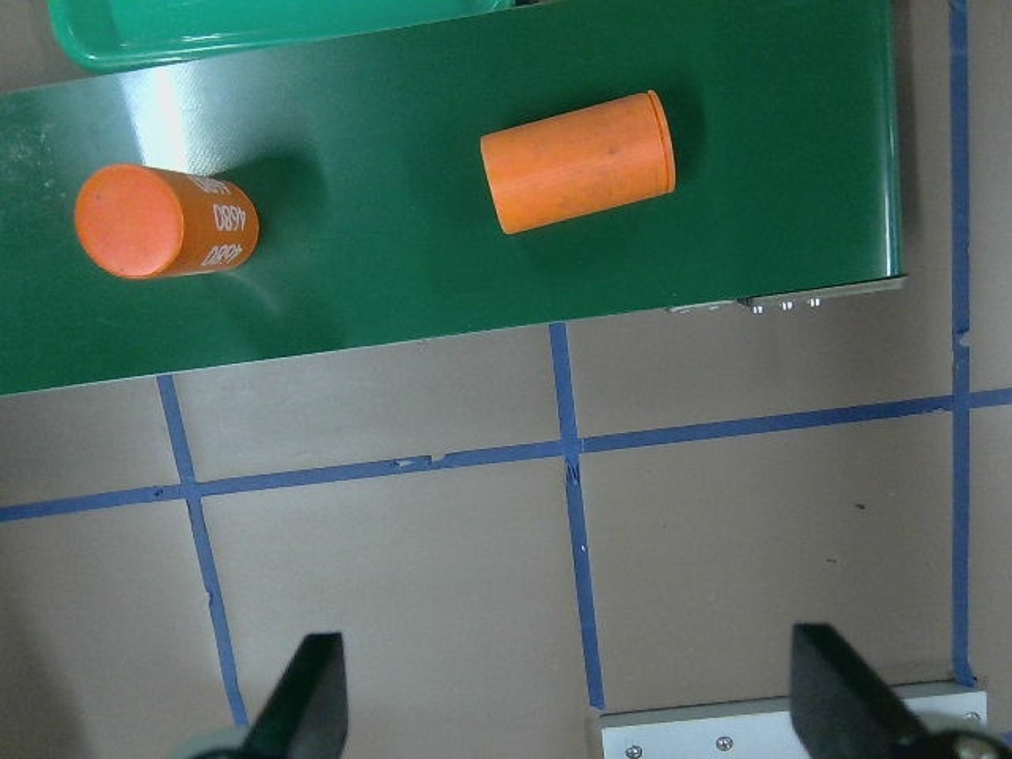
The maximum extent of the orange cylinder near (149, 222) is roughly 0.082 metres.
The orange cylinder near (149, 222) is at a depth of 0.293 metres.
The span of the orange cylinder near (149, 222) from edge to edge is 0.041 metres.
